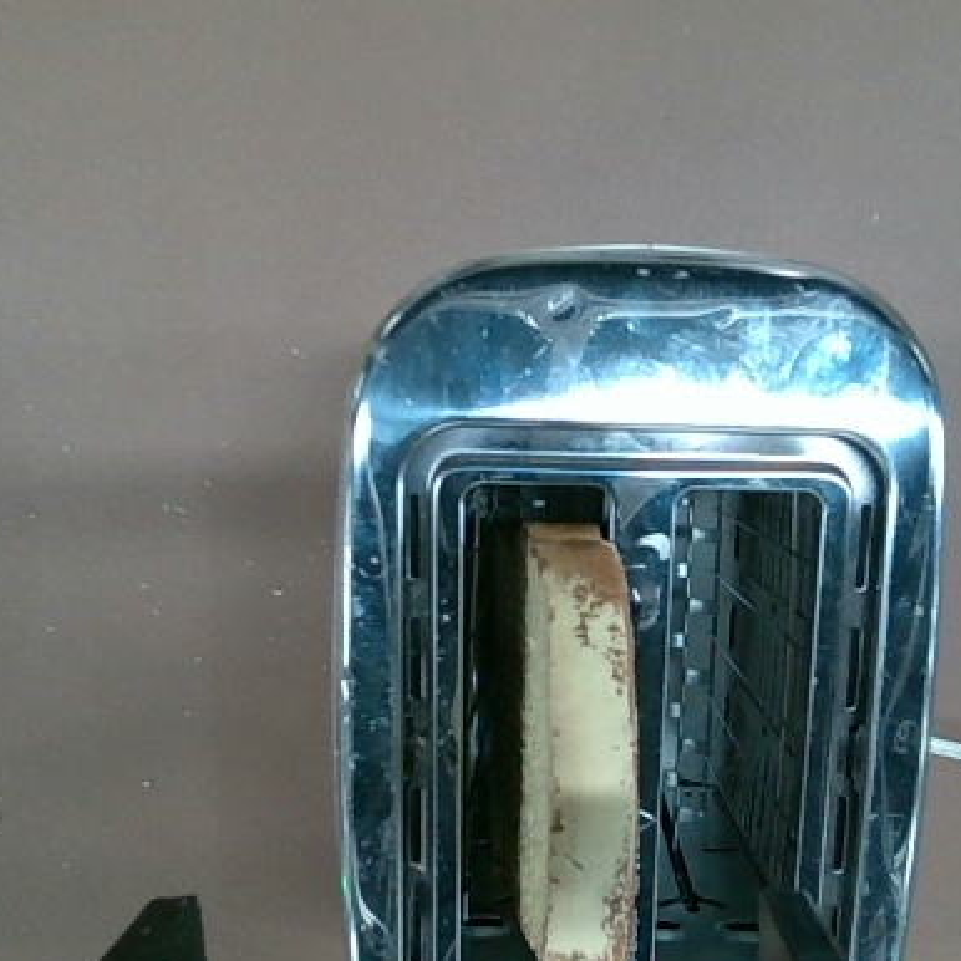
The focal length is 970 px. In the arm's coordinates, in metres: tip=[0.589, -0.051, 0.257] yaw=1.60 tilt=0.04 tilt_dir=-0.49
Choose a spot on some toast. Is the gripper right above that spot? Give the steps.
Toast: pixel (576, 745)
Going straight down, the gripper lands at: (508, 728)
Offset right in the picture ≈ 0.017 m
Offset up in the picture ≈ 0.016 m
Picture right, in the arm's axes = (cos(yaw), sin(yaw)) = (cos(1.60), sin(1.60)) = (-0.029, 1.000)
Picture up, in the arm's axes = (-sin(yaw), cos(yaw)) = (-1.000, -0.029)
Move = offset right * picture right + offset up * picture up = 0.017 * (-0.029, 1.000) + 0.016 * (-1.000, -0.029) = (-0.016, 0.017) m
Goal = tip + move = (0.589, -0.051) + (-0.016, 0.017) = (0.573, -0.034) m
Distance to move = sqrt((-0.016)^2 + 0.017^2) = 0.023 m
Lined up (within 0.02 m)? 0.023 >= 0.02, so no
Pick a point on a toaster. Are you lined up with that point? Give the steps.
Toaster: pixel (880, 459)
Going straight down, the gripper lands at: (508, 728)
Offset right in the picture ≈ 0.093 m
Offset up in the picture ≈ 0.072 m
Picture right, in the arm's axes = (cos(yaw), sin(yaw)) = (cos(1.60), sin(1.60)) = (-0.029, 1.000)
Picture up, in the arm's axes = (-sin(yaw), cos(yaw)) = (-1.000, -0.029)
Move = offset right * picture right + offset up * picture up = 0.093 * (-0.029, 1.000) + 0.072 * (-1.000, -0.029) = (-0.075, 0.091) m
Goal = tip + move = (0.589, -0.051) + (-0.075, 0.091) = (0.514, 0.040) m
Distance to move = sqrt((-0.075)^2 + 0.091^2) = 0.118 m
Lined up (within 0.02 m)? 0.118 >= 0.02, so no
